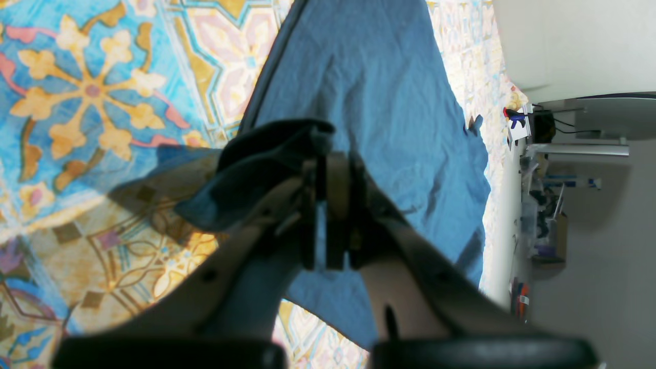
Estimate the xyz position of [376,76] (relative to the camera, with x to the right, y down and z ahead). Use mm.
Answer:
(47, -119, 297)

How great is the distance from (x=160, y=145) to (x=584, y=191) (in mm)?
2496

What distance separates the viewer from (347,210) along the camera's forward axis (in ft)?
0.322

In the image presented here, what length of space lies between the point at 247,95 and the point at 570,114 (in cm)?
156.6

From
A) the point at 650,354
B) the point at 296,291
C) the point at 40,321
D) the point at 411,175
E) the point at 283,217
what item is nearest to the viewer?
the point at 283,217

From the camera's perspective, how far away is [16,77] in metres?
0.107

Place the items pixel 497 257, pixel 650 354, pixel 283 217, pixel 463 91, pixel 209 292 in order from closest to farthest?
pixel 209 292 → pixel 283 217 → pixel 463 91 → pixel 497 257 → pixel 650 354

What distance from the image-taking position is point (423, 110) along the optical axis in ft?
1.286

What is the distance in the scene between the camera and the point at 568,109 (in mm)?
1206

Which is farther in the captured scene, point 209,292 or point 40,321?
point 40,321

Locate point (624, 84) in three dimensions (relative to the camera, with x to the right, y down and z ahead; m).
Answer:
(0.865, -0.304, 0.806)

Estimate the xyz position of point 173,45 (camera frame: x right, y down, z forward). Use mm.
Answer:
(-86, -77, 150)

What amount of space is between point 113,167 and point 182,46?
75 mm

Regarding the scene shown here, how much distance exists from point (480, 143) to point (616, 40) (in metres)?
0.471

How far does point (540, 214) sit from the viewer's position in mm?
1462

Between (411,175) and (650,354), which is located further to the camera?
(650,354)

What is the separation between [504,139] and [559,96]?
0.809 feet

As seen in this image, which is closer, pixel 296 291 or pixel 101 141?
pixel 101 141

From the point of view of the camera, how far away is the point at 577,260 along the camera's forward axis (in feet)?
5.968

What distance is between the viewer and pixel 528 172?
4.211 feet

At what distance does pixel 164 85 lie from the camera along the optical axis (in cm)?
14.7

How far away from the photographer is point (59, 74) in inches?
4.58

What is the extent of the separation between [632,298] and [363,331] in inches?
89.91
